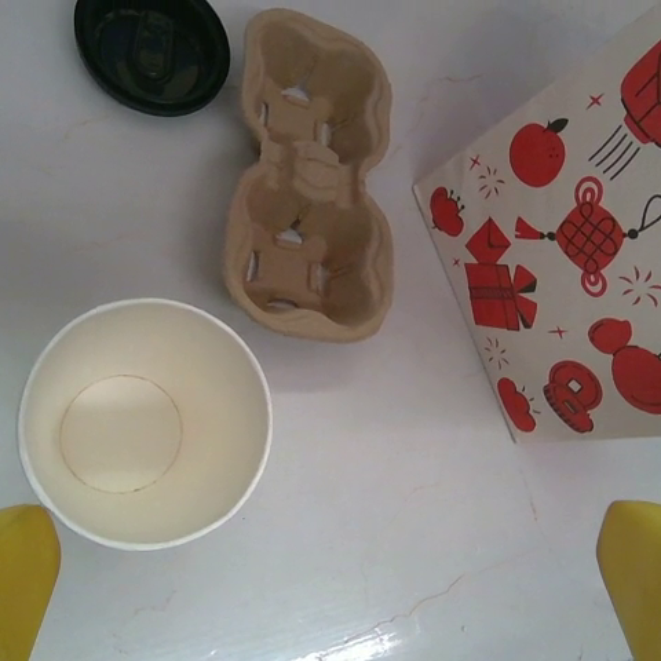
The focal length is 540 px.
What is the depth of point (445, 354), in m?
0.39
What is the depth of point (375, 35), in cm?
43.1
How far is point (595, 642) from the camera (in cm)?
39.0
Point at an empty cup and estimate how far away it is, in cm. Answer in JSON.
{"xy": [143, 419], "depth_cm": 28.4}
